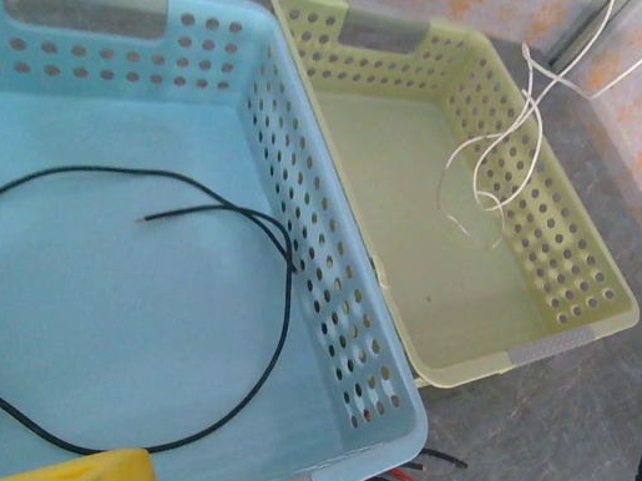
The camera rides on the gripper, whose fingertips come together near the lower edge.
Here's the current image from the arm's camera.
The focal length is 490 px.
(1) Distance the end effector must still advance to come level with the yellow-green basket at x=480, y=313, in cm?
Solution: Roughly 28.1 cm
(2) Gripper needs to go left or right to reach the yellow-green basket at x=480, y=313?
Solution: Right
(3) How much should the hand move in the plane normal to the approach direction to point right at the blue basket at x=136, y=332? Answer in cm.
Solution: 14.3 cm left / 6.7 cm down
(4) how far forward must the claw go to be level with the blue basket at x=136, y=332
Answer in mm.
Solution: Roughly 163 mm
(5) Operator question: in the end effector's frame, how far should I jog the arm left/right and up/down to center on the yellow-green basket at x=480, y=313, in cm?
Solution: 7.0 cm right / 11.8 cm down
